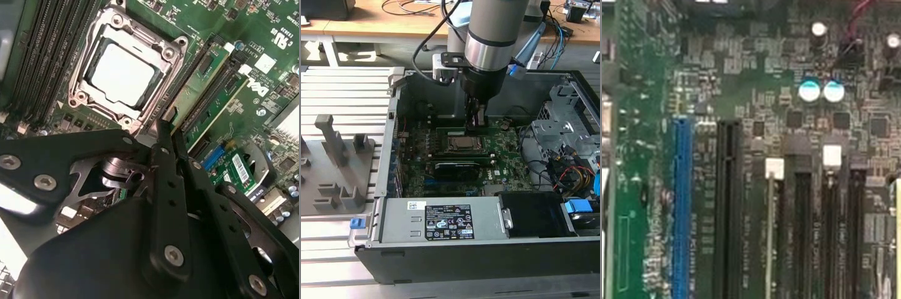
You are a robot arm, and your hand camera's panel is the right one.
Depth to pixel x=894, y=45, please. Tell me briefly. Around 22.4 centimetres.
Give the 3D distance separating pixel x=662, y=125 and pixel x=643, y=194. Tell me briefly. About 3.0 centimetres apart.
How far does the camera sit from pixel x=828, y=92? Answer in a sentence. Pixel x=828, y=92 sits about 22.8 centimetres away.
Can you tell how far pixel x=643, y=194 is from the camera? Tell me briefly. Roughly 19.1 centimetres from the viewpoint.
